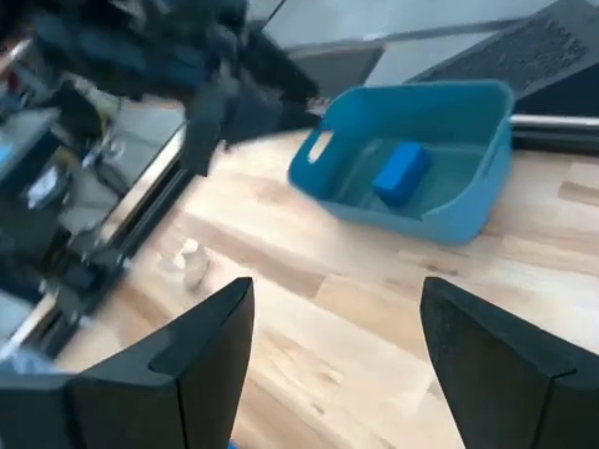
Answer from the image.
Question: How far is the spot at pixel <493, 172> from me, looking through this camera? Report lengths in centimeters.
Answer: 34.5 centimeters.

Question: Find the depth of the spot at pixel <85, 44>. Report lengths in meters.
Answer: 0.276 meters.

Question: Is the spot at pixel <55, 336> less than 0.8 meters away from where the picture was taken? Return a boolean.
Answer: True

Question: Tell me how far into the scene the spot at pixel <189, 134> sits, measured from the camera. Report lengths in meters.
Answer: 0.254 meters.

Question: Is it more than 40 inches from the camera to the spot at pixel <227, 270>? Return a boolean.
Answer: False

